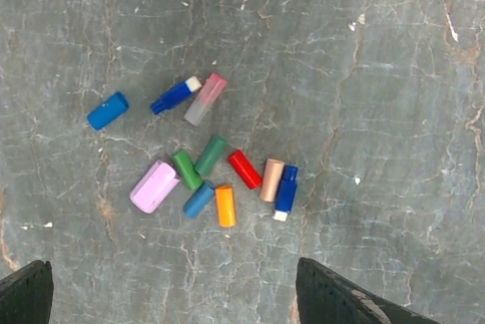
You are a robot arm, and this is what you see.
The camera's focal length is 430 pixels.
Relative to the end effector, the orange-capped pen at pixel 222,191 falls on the right.
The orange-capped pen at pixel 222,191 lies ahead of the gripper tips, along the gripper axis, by 5.6 in.
